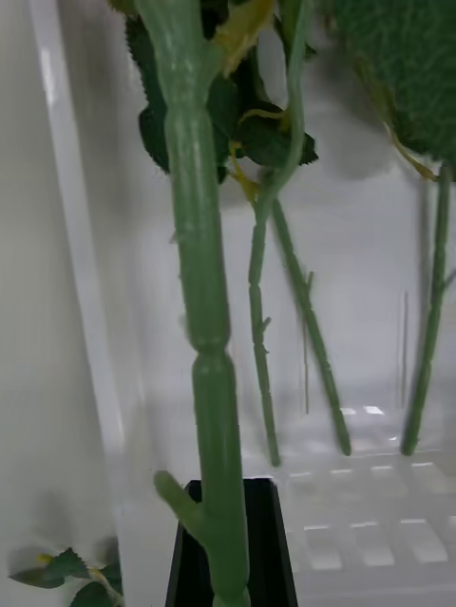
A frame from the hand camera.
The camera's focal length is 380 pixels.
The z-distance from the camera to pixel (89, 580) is 27 cm.
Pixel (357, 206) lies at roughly 21 cm from the camera.
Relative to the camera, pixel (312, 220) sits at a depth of 21 cm.
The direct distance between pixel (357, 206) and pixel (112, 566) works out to 29 cm.
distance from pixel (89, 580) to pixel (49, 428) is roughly 12 cm
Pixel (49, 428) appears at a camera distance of 24 cm.
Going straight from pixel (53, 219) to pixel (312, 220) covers 15 cm.
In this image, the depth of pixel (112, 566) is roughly 26 cm.
